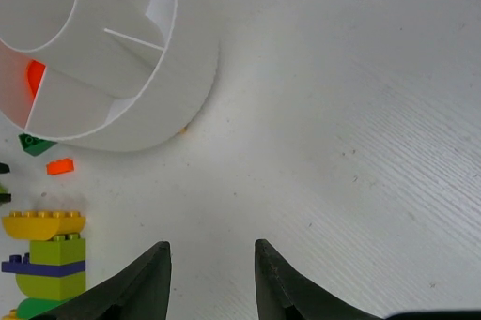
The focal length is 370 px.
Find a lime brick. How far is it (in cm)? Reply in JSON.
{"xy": [45, 287], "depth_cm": 30.2}
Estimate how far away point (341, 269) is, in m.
0.258
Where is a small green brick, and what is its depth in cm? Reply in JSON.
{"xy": [64, 250], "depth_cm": 30.2}
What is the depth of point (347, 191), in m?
0.257
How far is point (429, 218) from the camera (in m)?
0.240
